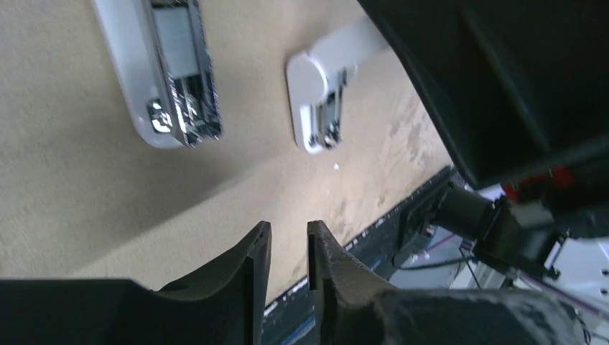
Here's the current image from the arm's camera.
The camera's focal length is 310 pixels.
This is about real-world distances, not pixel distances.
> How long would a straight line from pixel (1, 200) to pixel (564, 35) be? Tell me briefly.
Straight line: 6.7 in.
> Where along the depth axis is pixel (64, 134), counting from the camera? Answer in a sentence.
That's 4.1 in.
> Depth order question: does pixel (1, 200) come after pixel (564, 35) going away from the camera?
yes
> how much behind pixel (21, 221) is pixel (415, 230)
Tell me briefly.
11.8 in behind.
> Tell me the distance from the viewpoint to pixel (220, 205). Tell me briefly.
6.6 in.
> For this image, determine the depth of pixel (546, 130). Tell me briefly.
3.1 in or so.
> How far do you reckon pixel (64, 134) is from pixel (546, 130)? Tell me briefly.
Estimated: 5.8 in.
